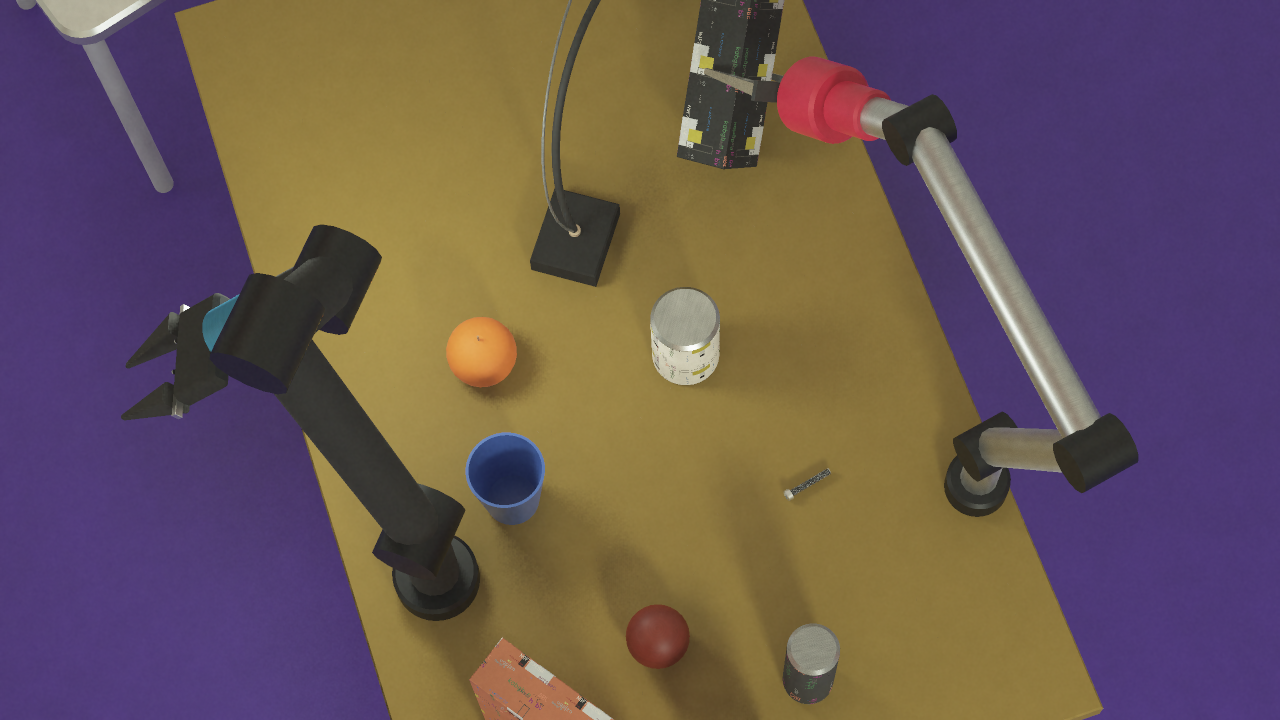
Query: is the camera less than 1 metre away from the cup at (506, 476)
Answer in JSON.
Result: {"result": false}
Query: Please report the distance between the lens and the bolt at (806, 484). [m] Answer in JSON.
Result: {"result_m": 2.47}
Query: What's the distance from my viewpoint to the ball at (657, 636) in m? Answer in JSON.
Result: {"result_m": 2.36}
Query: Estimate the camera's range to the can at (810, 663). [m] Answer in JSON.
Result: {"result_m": 2.27}
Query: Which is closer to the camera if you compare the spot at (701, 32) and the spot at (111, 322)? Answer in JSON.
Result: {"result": "spot at (701, 32)"}
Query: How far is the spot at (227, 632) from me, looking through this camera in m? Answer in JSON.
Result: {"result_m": 3.06}
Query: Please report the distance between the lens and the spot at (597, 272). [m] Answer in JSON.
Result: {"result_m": 2.55}
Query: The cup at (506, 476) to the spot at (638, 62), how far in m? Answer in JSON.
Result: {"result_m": 0.53}
